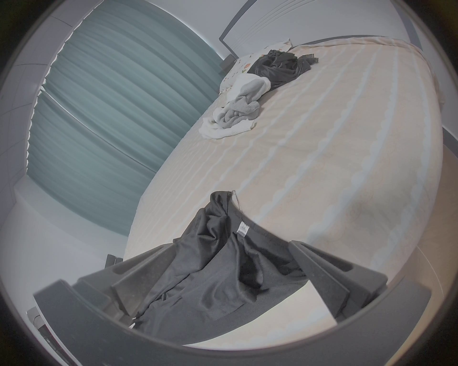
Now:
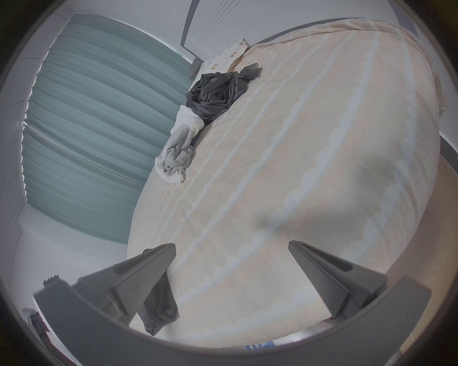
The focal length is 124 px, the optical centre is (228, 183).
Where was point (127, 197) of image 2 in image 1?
[135, 183]
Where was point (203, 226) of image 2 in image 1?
[318, 138]
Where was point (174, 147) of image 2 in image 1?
[245, 96]
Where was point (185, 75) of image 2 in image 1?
[216, 70]
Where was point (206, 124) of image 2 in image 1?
[271, 88]
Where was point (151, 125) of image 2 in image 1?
[175, 112]
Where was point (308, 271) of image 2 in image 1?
on the gripper
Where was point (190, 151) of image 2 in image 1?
[258, 105]
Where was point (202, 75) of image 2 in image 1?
[272, 50]
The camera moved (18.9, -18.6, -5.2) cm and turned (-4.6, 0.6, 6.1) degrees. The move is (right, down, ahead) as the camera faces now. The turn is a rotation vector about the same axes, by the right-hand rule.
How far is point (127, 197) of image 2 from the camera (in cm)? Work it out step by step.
Same point in image 1: (135, 183)
Lens distortion: too large to triangulate
Estimated depth ≈ 159.3 cm
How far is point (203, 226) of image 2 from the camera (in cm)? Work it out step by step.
Same point in image 1: (318, 138)
Lens distortion: too large to triangulate
Estimated depth ≈ 22.2 cm
